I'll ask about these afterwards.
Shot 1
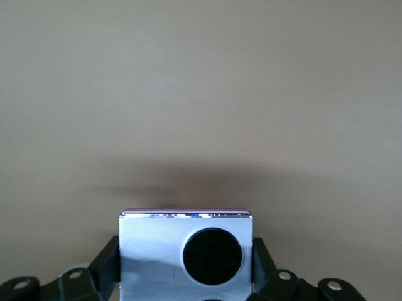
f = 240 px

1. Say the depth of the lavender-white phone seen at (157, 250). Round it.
13cm
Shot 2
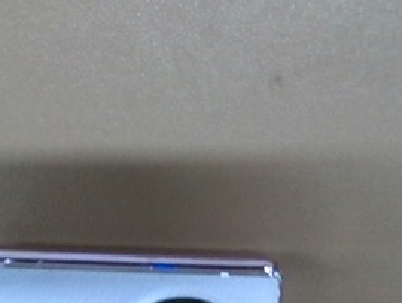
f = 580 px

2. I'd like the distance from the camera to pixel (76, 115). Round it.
15cm
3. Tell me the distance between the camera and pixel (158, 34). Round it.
14cm
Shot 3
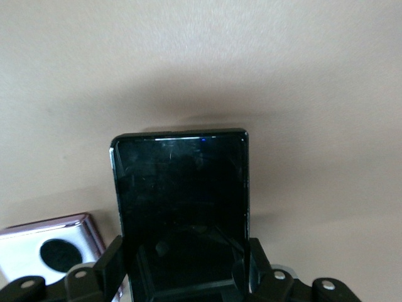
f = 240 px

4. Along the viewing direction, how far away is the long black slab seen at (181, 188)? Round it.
13cm
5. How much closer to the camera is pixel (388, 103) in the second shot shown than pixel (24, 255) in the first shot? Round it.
5cm
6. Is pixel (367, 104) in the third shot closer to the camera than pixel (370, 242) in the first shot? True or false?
true
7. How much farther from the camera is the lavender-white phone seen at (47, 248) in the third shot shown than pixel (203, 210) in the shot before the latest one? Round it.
3cm
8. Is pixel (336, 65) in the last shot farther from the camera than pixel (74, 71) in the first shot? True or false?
false
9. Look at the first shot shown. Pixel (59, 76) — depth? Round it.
18cm
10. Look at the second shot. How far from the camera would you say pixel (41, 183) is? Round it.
15cm
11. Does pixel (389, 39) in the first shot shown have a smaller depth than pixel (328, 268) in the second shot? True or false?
false
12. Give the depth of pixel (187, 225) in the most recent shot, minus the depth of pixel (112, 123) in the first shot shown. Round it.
-6cm
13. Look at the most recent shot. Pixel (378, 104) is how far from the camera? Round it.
15cm
